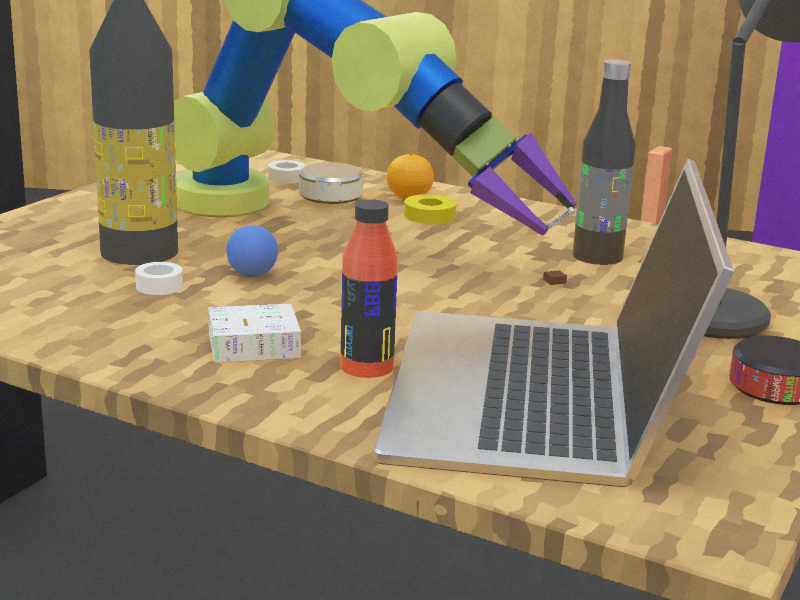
Estimate the camera's range to the block seen at (555,277). 4.5 feet, roughly.
Which has the larger distance to the camera, the ball seen at (252,250) or the laptop seen at (562,371)? The ball, by depth.
how far away is the spot at pixel (428,442) from the block seen at (555,277) Close to 1.4 feet.
Range to the spot at pixel (472,543)? The camera is 8.0 feet from the spot at pixel (472,543).
Camera distance of the spot at pixel (651,292)? About 3.7 feet.
What's the camera depth reading for the spot at pixel (750,431)? Depth: 3.5 feet.
The spot at pixel (100,242) is how far from the camera? The spot at pixel (100,242) sits about 4.6 feet away.
How far does the camera sit from the spot at pixel (428,442)? Roughly 3.3 feet from the viewpoint.
